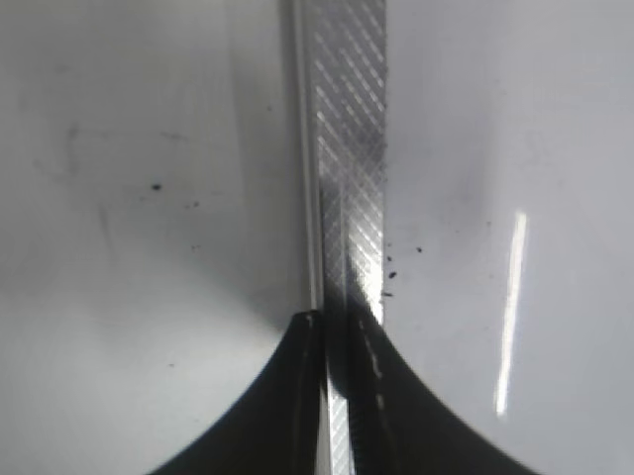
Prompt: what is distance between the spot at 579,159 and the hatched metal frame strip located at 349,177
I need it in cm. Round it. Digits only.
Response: 6

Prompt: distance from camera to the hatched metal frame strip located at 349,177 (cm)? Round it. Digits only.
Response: 10

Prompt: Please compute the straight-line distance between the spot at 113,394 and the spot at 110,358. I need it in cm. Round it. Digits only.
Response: 1

